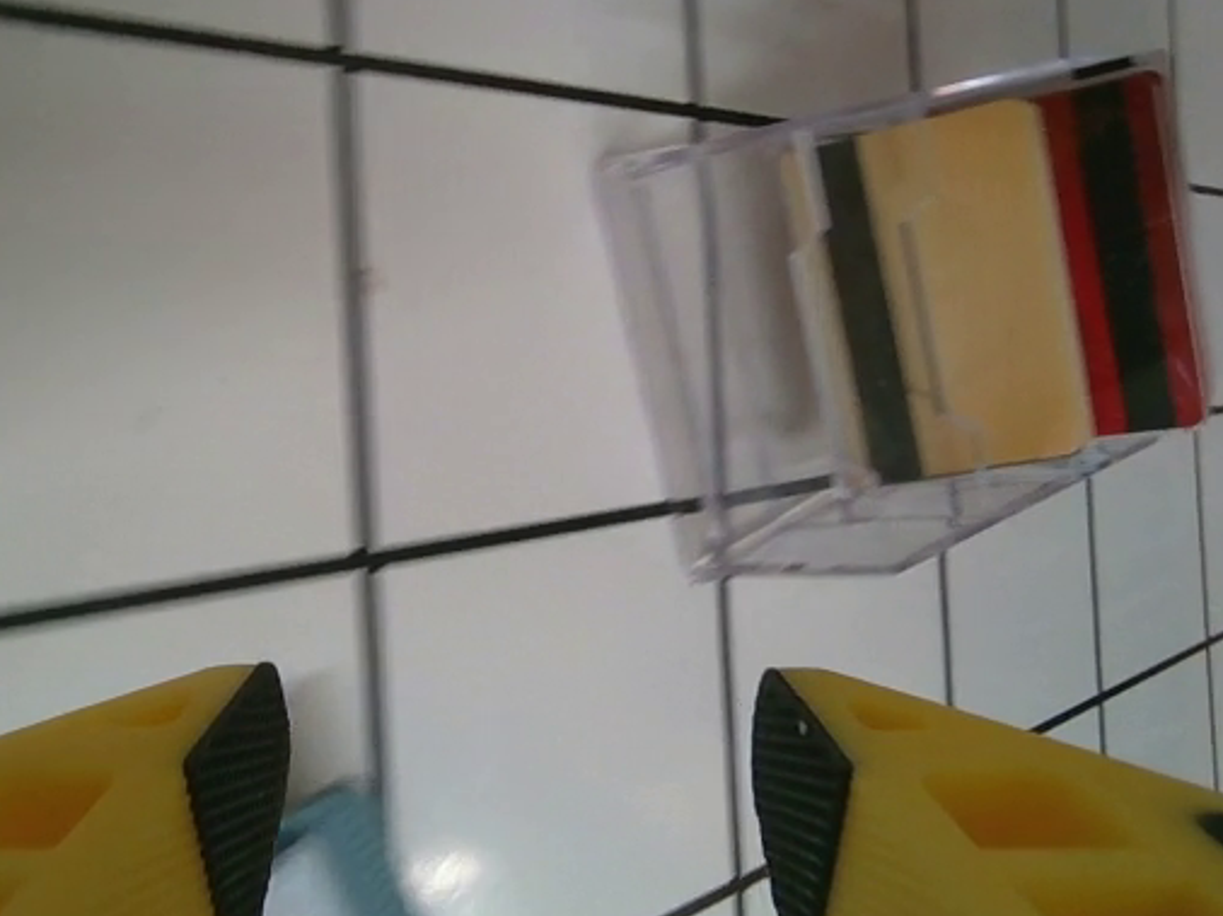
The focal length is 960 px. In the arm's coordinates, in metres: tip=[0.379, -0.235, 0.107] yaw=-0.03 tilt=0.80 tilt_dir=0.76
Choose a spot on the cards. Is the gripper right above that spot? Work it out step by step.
Cards: pixel (1006, 286)
Going straight down, the gripper lands at: (202, 585)
Offset right in the picture: about 0.169 m
Offset up in the picture: about 0.062 m
Picture right, in the arm's axes = (cos(yaw), sin(yaw)) = (cos(-0.03), sin(-0.03)) = (1.000, -0.030)
Picture up, in the arm's axes = (-sin(yaw), cos(yaw)) = (0.030, 1.000)
Move = offset right * picture right + offset up * picture up = 0.169 * (1.000, -0.030) + 0.062 * (0.030, 1.000) = (0.171, 0.057) m
New position = tip + move = (0.379, -0.235) + (0.171, 0.057) = (0.550, -0.178) m
Distance to move = sqrt(0.171^2 + 0.057^2) = 0.180 m
Lined up (within 0.02 m)? 0.180 >= 0.02, so no
